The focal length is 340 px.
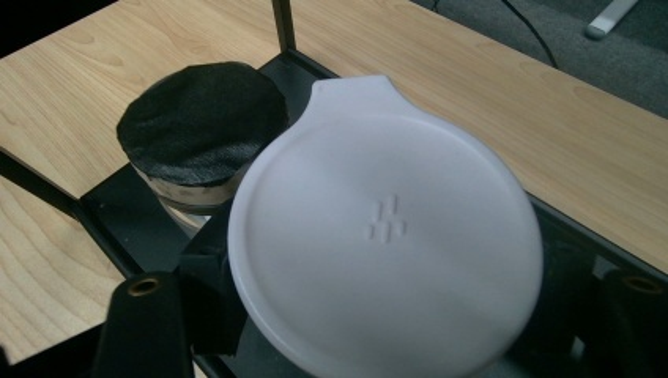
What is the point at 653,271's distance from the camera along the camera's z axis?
0.624 feet

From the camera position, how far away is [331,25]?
1.086 ft

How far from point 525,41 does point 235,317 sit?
150.3 cm

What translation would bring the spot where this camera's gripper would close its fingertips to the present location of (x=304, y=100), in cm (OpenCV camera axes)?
(-3.1, -7.5, 15.0)

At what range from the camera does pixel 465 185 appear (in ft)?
0.202

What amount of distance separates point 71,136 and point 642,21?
183.5 centimetres

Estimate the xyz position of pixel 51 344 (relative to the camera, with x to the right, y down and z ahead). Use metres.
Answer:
(-0.158, 0.087, 0.191)

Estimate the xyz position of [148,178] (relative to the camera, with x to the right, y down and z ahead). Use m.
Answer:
(-0.058, -0.003, 0.107)

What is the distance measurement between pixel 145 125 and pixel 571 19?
1.683 meters

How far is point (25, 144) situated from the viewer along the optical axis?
0.861 feet

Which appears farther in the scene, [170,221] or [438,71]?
[438,71]

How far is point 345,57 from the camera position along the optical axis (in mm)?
307

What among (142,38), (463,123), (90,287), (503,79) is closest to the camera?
(90,287)

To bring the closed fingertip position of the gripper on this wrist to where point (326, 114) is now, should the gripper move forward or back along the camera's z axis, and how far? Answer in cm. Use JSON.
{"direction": "back", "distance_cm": 4.2}

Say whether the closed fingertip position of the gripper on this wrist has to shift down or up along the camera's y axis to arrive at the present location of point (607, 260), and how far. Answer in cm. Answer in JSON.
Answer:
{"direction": "down", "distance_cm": 3.5}

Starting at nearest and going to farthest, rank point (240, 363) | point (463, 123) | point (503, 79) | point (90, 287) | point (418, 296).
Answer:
1. point (418, 296)
2. point (240, 363)
3. point (90, 287)
4. point (463, 123)
5. point (503, 79)

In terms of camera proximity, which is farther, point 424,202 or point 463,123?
point 463,123

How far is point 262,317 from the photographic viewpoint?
0.052m

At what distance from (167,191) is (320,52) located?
24.1cm

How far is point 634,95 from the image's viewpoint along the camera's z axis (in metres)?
1.117

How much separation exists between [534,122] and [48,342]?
0.356 m

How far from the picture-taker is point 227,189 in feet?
0.353

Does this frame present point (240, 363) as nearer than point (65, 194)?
Yes

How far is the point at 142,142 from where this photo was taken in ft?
0.357

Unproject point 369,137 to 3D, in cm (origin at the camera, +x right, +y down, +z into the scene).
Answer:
(0.7, -1.0, 6.7)

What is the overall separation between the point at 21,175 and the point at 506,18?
157.0 cm

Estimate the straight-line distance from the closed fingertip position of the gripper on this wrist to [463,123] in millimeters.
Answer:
190
